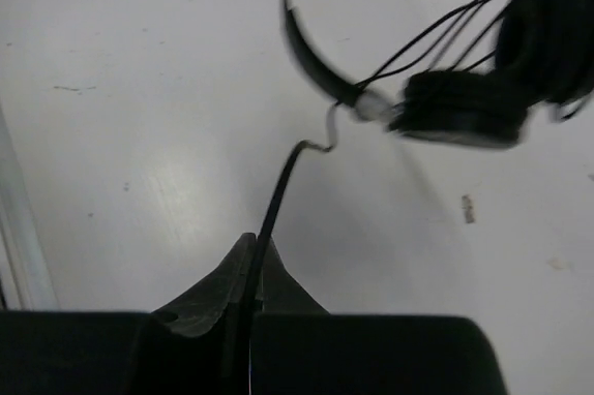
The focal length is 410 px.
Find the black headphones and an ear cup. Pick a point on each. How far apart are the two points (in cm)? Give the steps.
Black headphones: pixel (542, 56), depth ~ 20.9 cm
Ear cup: pixel (473, 110), depth ~ 20.5 cm
Difference across the image ~ 4.8 cm
Depth difference = 20.9 - 20.5 = 0.4 cm
Distance = sqrt(difference across the image**2 + depth difference**2) = sqrt(4.8**2 + 0.4**2) = 4.8 cm
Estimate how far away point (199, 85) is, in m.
0.428
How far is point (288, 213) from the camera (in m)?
0.385
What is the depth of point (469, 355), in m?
0.031
